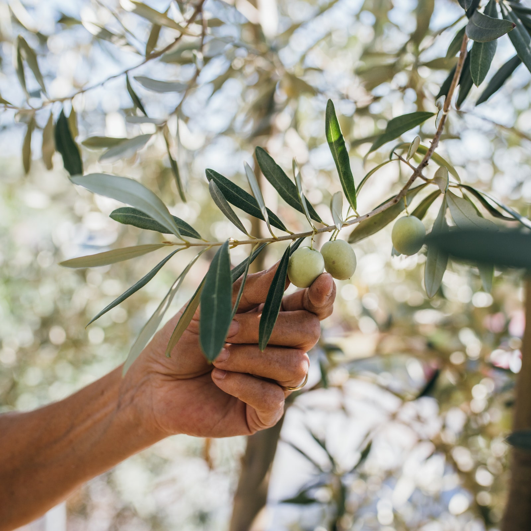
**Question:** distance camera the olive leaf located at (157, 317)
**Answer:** approx. 33.2cm

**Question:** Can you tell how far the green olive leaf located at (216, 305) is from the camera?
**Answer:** approx. 28.5cm

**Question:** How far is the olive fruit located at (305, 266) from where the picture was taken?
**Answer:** approx. 33.8cm

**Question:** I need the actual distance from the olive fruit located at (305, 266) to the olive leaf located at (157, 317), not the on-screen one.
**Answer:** approx. 9.2cm

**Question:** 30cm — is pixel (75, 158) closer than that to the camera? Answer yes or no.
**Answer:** no

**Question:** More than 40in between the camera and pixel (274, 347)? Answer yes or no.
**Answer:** no

